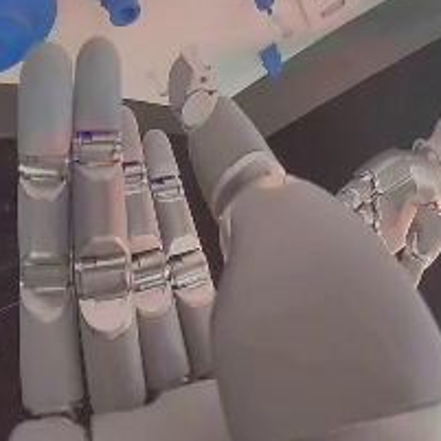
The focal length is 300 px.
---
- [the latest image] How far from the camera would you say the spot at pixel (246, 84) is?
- roughly 35.6 centimetres
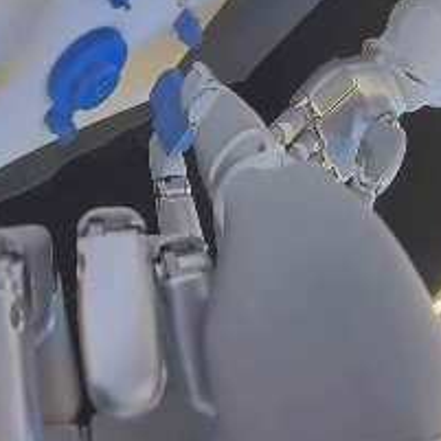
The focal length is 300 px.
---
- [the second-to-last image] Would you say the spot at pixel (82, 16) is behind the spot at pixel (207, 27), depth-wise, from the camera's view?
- no
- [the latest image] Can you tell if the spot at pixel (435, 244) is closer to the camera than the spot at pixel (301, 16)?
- no
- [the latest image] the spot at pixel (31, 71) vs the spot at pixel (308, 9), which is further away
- the spot at pixel (308, 9)
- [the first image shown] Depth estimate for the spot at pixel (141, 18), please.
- roughly 16.5 centimetres
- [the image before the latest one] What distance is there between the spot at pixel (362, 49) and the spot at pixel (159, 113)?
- roughly 34.0 centimetres
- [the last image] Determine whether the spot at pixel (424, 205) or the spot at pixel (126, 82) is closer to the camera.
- the spot at pixel (126, 82)
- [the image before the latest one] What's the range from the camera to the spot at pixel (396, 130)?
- roughly 67.0 centimetres
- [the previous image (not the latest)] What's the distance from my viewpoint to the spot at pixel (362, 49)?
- roughly 41.4 centimetres
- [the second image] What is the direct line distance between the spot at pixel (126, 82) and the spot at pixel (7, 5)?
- roughly 16.7 centimetres
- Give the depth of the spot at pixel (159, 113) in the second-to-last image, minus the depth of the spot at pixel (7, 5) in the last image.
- 21.6 centimetres
